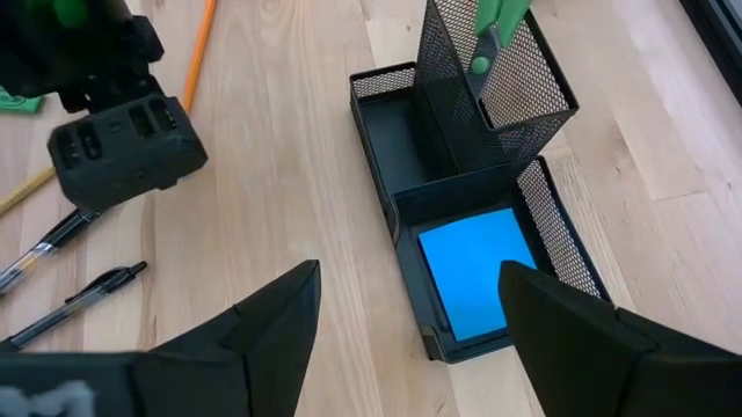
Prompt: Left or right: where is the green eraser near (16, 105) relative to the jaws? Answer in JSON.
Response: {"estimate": "left"}

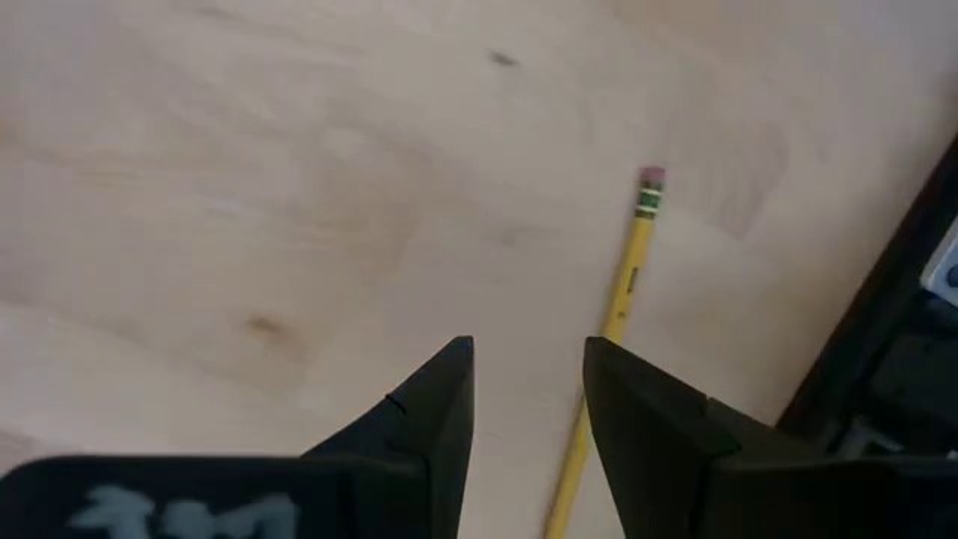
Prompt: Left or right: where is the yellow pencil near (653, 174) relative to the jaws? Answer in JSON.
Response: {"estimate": "right"}

